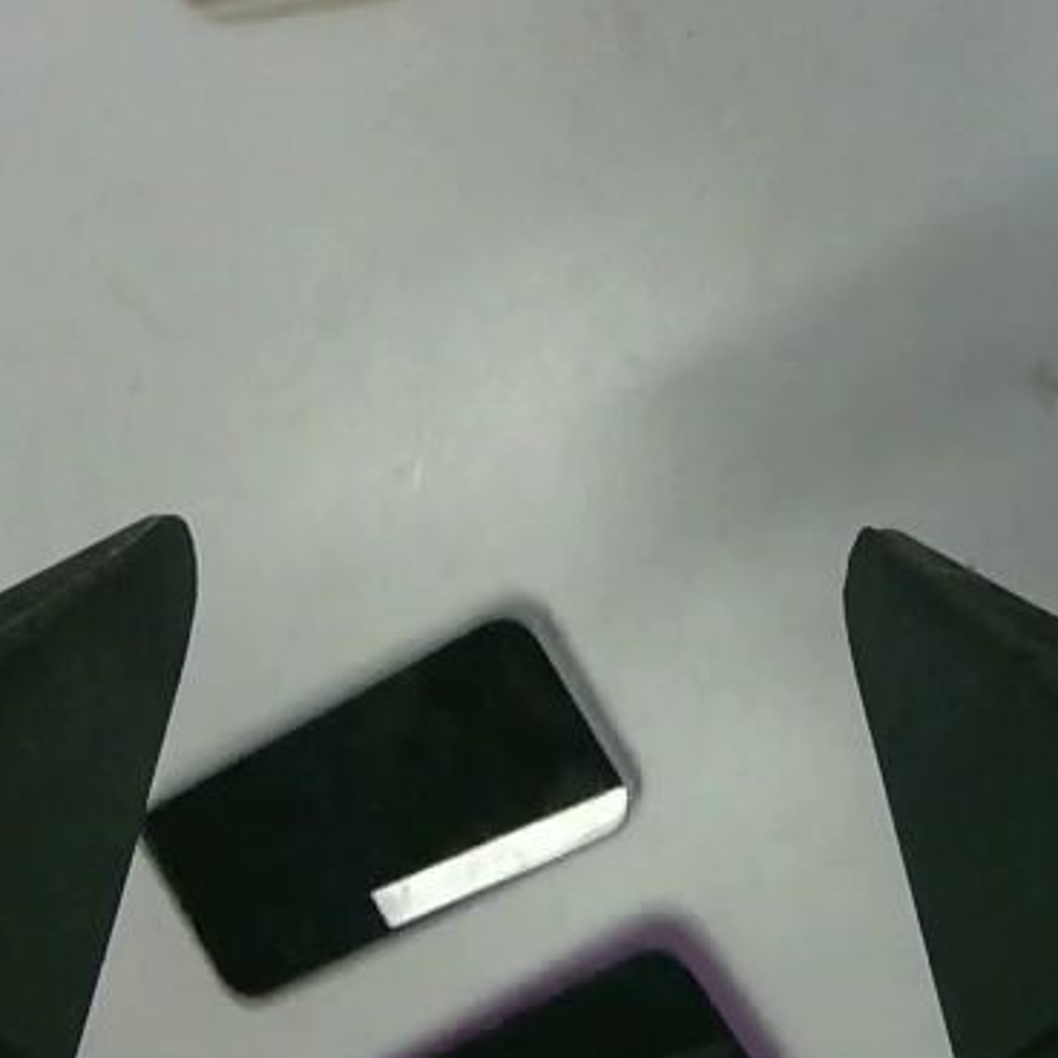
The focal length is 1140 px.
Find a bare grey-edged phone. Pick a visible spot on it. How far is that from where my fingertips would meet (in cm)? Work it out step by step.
Where the fingertips would meet: at (521, 547), depth ~ 14.9 cm
Bare grey-edged phone: at (464, 774), depth ~ 32.3 cm
Ahead = object depth - fingertip depth = 32.3 - 14.9 = 17.4 cm
Right of the fingertips ~ -2.0 cm
Down from the fingertips ~ 8.7 cm
Straight-line distance = sqrt(ahead**2 + right**2 + down**2) = sqrt(17.4**2 + (-2.0)**2 + 8.7**2) = 19.6 cm
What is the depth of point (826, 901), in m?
0.31
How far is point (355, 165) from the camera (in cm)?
32.4
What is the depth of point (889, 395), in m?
0.29
